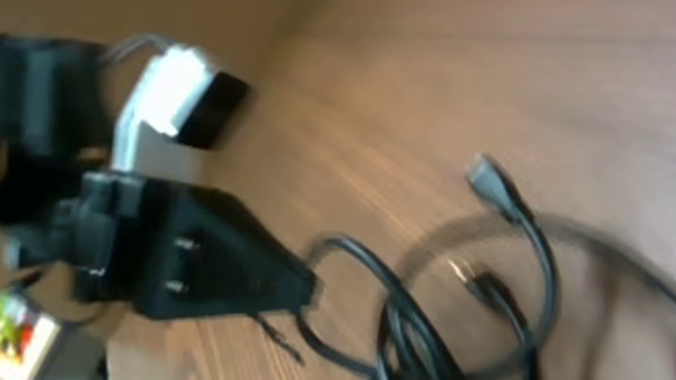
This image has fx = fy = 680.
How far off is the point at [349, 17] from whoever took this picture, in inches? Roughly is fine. 28 in.
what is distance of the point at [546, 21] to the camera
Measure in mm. 439 mm.
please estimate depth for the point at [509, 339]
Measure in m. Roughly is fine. 0.34 m.
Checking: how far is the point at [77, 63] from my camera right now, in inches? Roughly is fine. 14 in.
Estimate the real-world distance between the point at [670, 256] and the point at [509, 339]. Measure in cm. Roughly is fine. 8 cm.
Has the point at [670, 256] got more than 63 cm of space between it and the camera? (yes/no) No.
